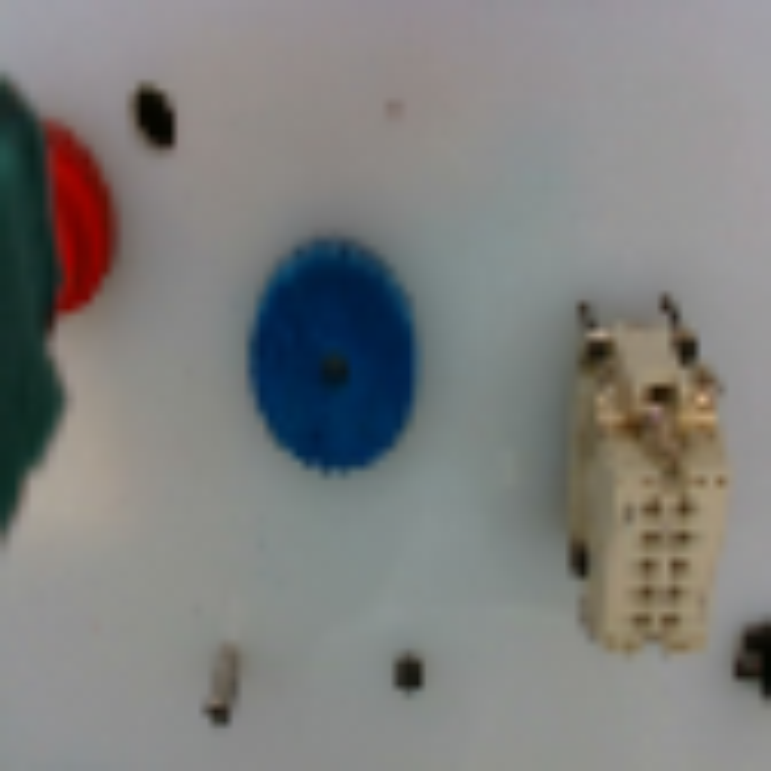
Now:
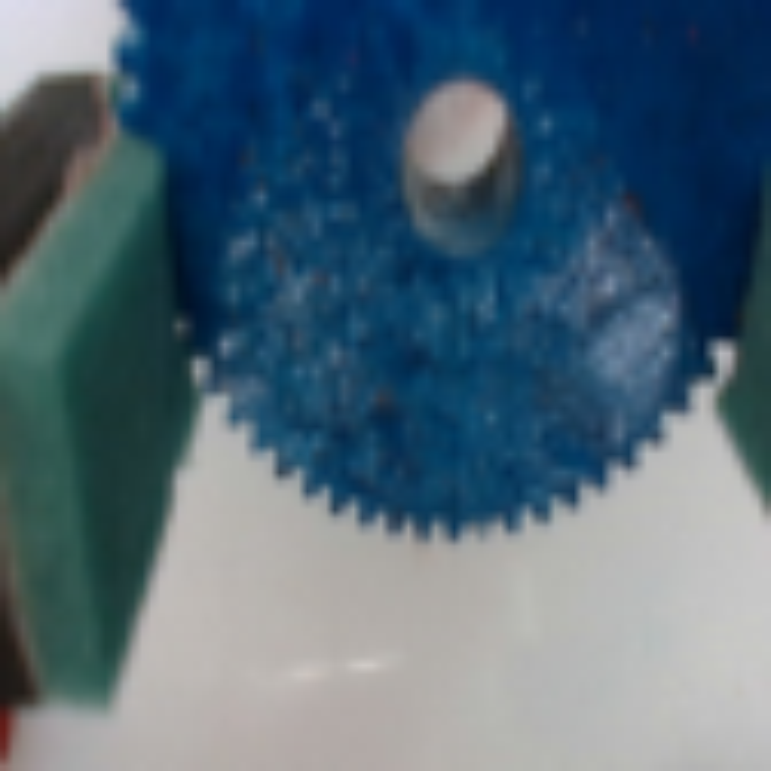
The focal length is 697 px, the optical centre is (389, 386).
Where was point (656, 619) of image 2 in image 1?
out of view
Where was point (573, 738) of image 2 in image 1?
out of view
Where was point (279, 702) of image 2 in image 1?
out of view
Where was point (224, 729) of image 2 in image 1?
out of view
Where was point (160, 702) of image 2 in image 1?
out of view
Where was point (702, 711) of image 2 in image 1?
out of view
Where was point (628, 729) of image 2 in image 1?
out of view
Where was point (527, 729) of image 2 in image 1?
out of view
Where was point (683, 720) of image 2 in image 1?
out of view
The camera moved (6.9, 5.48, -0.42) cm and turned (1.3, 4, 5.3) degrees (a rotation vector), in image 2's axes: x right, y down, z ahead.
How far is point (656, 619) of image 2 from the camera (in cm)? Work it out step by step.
In image 1: out of view, so can't triangulate
Depth by eye: about 30.9 cm
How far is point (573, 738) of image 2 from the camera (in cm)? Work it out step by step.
In image 1: out of view, so can't triangulate
Depth by eye: about 31.8 cm
